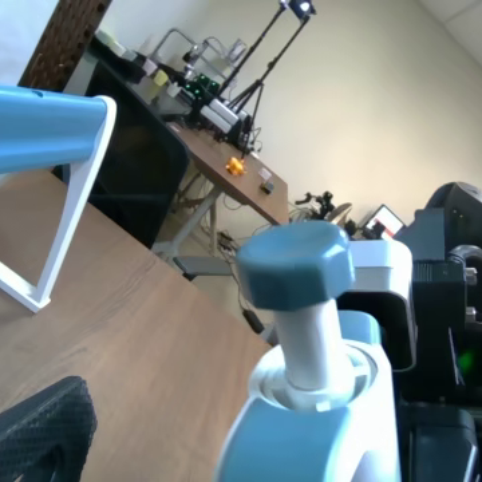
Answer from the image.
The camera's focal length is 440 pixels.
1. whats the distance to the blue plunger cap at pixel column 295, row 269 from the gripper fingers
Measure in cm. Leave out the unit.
4.5
